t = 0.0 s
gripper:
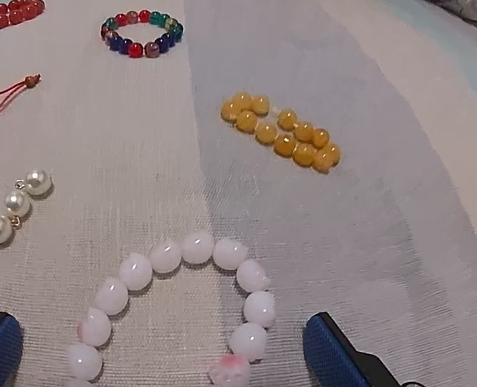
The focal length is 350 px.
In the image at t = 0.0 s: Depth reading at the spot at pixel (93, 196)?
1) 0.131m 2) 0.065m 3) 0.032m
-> 1
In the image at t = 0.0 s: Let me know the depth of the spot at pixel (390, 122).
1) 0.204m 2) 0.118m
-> 1
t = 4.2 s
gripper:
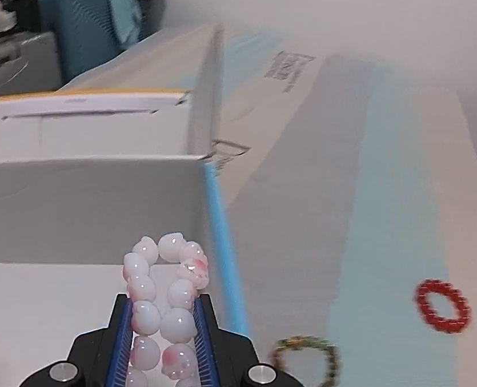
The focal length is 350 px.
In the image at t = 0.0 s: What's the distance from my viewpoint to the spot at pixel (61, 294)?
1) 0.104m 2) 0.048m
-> 1
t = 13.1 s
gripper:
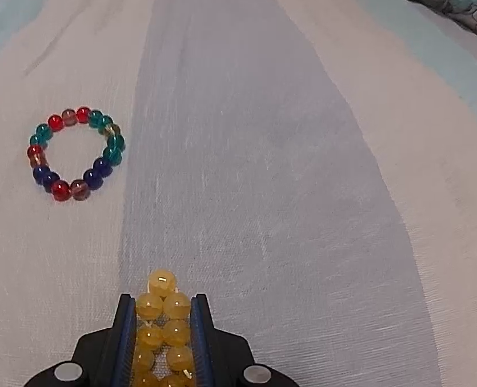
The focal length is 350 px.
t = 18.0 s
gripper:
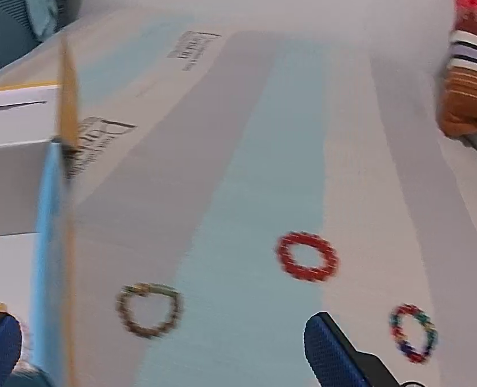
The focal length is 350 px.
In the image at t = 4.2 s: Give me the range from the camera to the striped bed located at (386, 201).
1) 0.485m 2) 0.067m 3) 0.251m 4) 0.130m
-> 1
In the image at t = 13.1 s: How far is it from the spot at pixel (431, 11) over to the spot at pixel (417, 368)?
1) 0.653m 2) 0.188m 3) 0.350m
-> 1
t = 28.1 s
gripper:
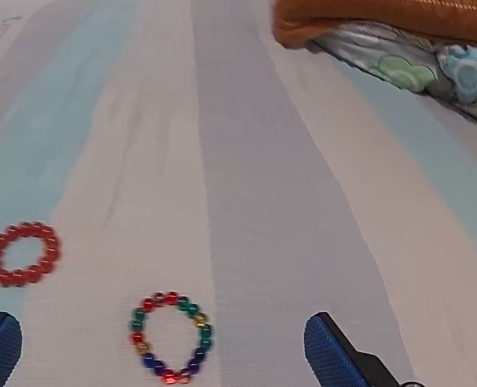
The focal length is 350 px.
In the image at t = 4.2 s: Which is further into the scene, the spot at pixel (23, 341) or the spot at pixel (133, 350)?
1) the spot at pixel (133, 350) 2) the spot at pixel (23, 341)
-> 2
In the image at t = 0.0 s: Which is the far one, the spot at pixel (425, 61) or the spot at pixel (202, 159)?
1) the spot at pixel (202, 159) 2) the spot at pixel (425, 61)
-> 2
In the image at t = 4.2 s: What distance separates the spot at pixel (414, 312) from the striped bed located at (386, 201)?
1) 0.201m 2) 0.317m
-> 1
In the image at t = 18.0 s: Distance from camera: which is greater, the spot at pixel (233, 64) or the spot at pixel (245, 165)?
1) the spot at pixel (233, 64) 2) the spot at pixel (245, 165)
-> 1
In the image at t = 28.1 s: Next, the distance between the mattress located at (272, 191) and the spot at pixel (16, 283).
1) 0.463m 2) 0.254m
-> 2
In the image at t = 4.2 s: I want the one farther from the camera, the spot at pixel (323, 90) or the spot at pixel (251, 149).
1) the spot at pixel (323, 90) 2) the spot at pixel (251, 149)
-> 1
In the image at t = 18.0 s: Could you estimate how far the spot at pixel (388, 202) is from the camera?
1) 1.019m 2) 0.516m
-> 2
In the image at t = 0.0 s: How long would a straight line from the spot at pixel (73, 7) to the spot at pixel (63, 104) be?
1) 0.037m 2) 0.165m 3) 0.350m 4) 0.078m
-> 2
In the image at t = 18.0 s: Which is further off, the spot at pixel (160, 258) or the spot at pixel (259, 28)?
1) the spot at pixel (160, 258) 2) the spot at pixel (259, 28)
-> 2
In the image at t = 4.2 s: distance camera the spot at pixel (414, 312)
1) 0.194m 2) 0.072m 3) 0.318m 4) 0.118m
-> 3
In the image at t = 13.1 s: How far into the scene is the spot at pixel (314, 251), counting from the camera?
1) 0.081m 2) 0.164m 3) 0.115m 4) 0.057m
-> 2
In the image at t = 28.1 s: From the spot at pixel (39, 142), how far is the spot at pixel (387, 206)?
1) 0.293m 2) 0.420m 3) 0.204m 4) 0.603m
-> 2
